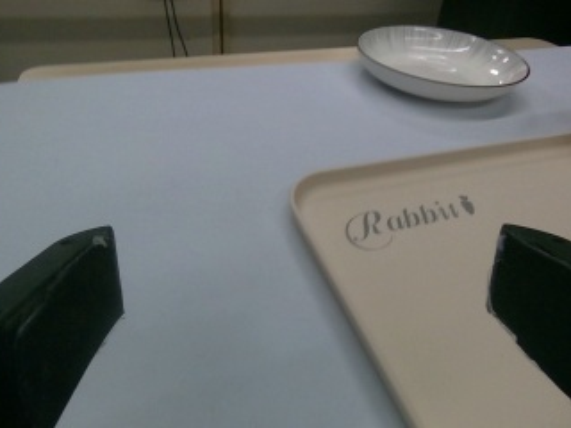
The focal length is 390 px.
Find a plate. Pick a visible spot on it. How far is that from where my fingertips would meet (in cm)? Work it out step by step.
Where the fingertips would meet: at (299, 239), depth ≈ 11.4 cm
Plate: at (438, 63), depth ≈ 46.8 cm
Forward = object depth − fingertip depth = 46.8 − 11.4 = 35.4 cm
Right of the fingertips ≈ 19.9 cm
Down from the fingertips ≈ -19.1 cm
Distance = √(forward² + right² + down²) = √(35.4² + 19.9² + (-19.1)²) = 44.9 cm
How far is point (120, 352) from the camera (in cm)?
17.9
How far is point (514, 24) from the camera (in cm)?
106.7
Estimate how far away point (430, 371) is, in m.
0.178
